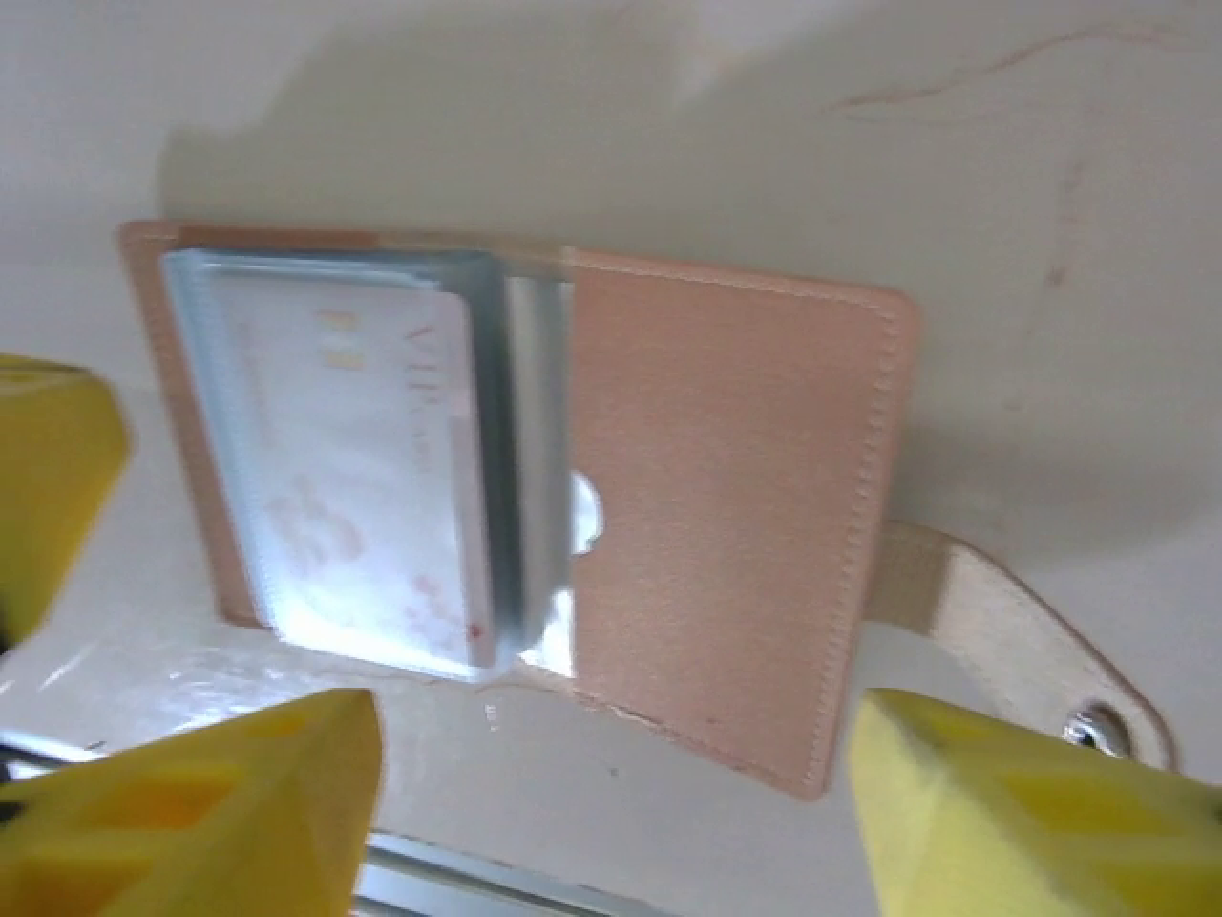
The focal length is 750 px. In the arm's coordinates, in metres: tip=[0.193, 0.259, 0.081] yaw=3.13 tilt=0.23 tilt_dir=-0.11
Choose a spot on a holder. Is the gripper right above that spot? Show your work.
Holder: pixel (726, 516)
Spot straight below the gripper: (681, 519)
Error right in the image ≈ 0.008 m
Error up in the image ≈ 0.002 m
Image right, in the arm's axes = (cos(yaw), sin(yaw)) = (cos(3.13), sin(3.13)) = (-1.000, 0.012)
Image up, in the arm's axes = (-sin(yaw), cos(yaw)) = (-0.012, -1.000)
Move = error right · image right + error up · image up = 0.008 · (-1.000, 0.012) + 0.002 · (-0.012, -1.000) = (-0.008, -0.002) m
Target = tip + move = (0.193, 0.259) + (-0.008, -0.002) = (0.185, 0.257) m
Length of the move = √((-0.008)² + (-0.002)²) = 0.008 m
Lined up (within 0.02 m)? 0.008 < 0.02, so yes
